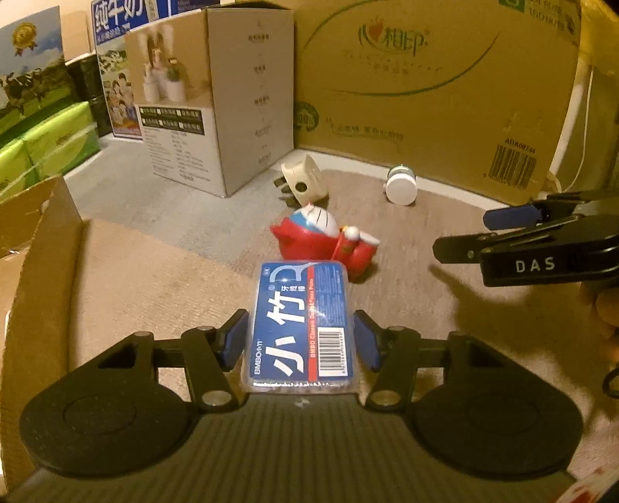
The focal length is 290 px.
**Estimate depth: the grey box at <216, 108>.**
Around 21.3 cm.

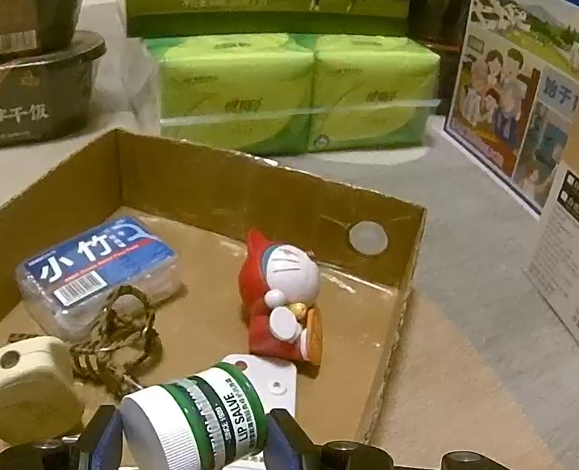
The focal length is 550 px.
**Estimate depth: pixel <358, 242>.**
Around 34.4 cm.

